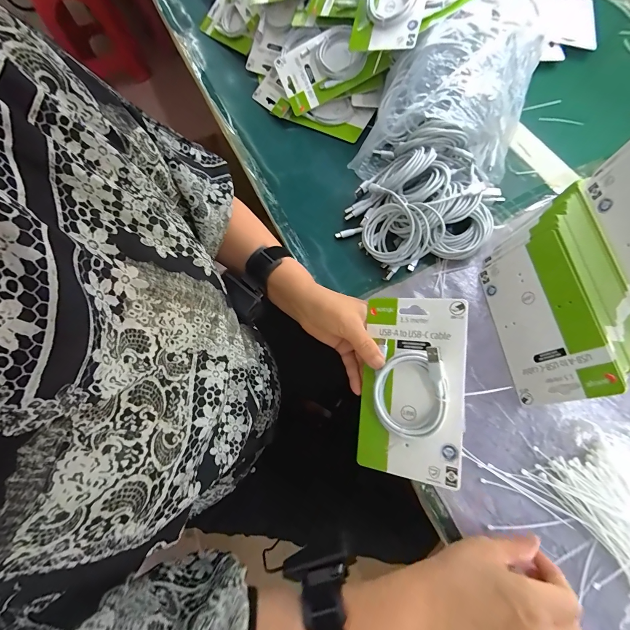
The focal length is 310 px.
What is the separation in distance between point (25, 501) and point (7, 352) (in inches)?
2.87

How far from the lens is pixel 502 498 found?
32.9 centimetres

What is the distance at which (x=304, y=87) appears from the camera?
541 mm

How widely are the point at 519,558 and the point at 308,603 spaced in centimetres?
19.0

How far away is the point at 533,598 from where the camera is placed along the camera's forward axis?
0.243m

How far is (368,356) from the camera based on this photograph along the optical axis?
326 millimetres

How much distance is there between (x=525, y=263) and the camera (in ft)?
1.216

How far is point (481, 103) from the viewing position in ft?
1.256

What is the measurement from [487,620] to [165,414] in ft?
0.968

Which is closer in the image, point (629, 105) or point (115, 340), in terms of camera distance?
point (115, 340)

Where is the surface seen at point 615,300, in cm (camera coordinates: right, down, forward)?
(29.7, -1.5, 30.7)

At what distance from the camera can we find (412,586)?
262mm

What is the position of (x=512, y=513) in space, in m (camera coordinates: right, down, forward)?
(0.206, 0.207, 0.324)

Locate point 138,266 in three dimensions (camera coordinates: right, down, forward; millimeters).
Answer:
(-128, -35, 225)

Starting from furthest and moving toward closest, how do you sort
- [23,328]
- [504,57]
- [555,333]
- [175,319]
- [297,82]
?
[297,82] → [504,57] → [555,333] → [175,319] → [23,328]

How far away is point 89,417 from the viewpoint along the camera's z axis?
18.9cm

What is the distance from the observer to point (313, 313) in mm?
348

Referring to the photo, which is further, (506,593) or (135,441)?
(506,593)

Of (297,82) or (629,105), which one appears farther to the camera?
(629,105)

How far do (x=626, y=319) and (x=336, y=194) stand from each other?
0.381 metres

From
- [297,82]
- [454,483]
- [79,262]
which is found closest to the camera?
[79,262]

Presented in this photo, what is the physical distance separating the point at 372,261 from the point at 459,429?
0.806ft

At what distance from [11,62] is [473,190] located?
0.453 metres
